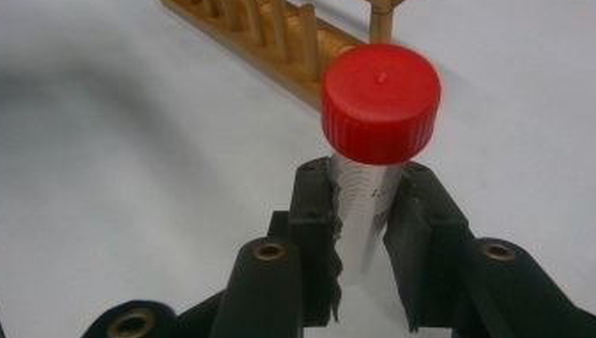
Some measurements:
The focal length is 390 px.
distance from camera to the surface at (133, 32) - 36 cm
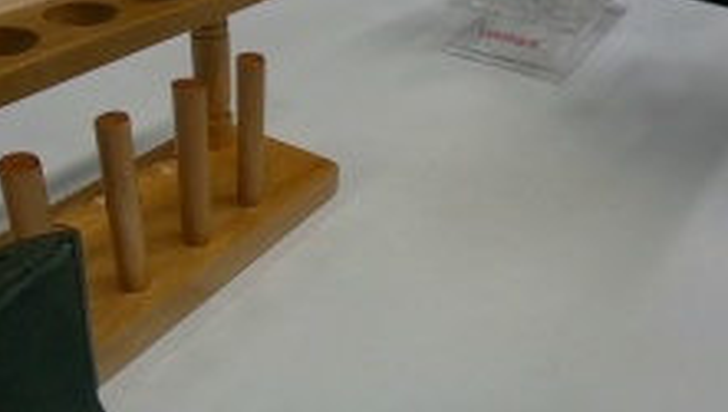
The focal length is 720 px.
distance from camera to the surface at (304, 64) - 42 cm
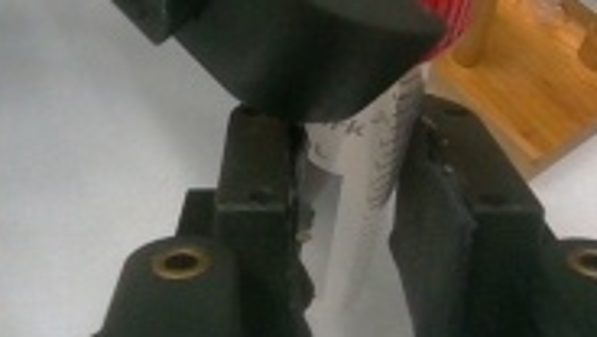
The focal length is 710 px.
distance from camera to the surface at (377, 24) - 6 cm
